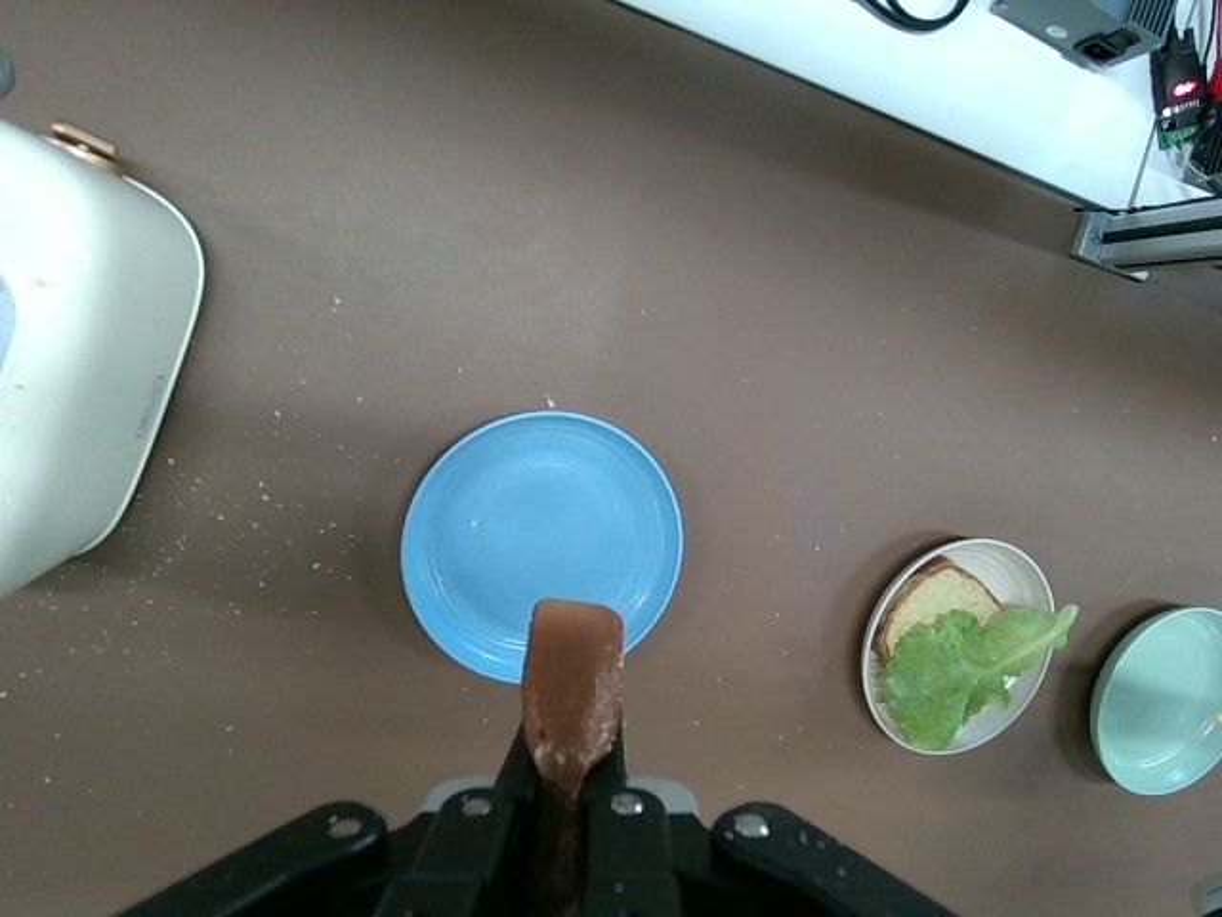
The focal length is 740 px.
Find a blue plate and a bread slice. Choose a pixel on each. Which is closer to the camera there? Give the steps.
Blue plate: at (548, 505), depth ~ 53.1 cm
Bread slice: at (940, 587), depth ~ 63.8 cm
Comparison: 53.1 < 63.8
Closer: blue plate
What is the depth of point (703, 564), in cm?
58.2
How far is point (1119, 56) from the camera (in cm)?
57.5
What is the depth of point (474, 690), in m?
0.548
